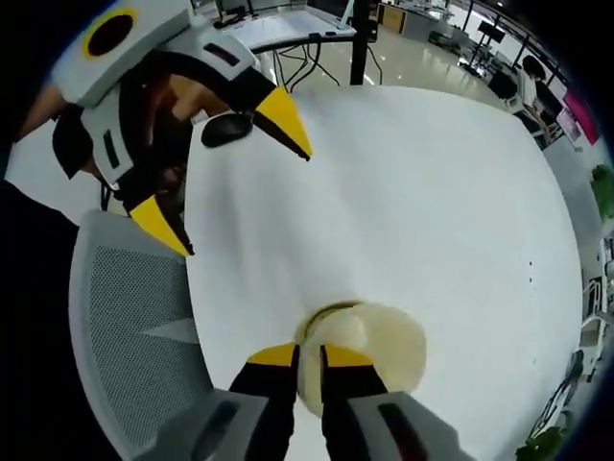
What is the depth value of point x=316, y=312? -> Somewhere near 9 in.
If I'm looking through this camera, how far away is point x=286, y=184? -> Around 11 in.
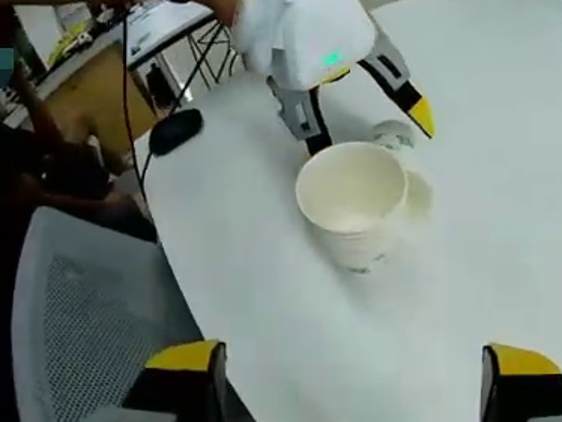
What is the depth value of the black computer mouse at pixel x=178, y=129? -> Somewhere near 18 in.
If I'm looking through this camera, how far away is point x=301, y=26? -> Around 6 in.
